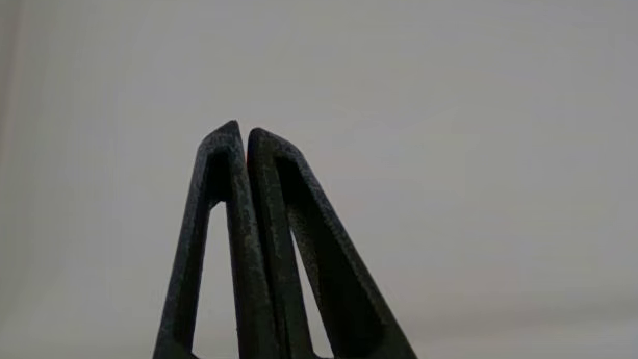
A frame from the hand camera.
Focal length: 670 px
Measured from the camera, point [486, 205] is 245 millimetres away.
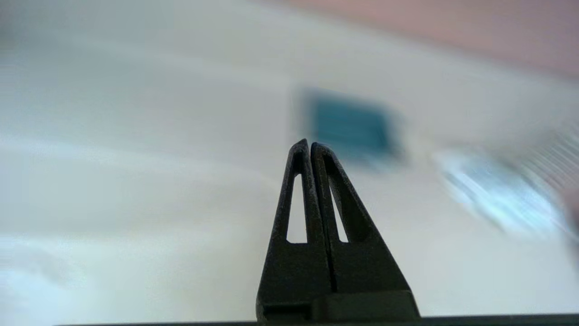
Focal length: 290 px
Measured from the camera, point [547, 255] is 350 millimetres away.
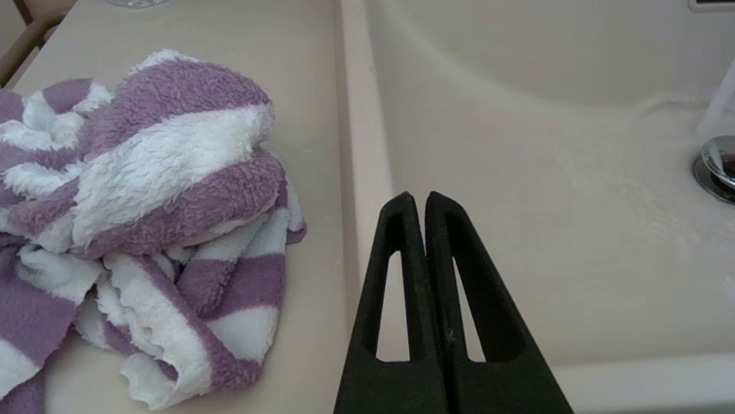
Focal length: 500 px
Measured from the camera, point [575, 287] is 309 millimetres away.
